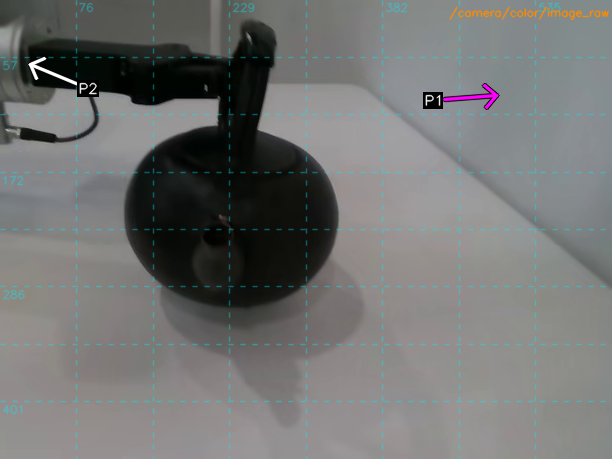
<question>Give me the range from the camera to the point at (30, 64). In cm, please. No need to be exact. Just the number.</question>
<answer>38</answer>
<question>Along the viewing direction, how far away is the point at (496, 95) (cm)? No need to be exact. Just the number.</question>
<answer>57</answer>
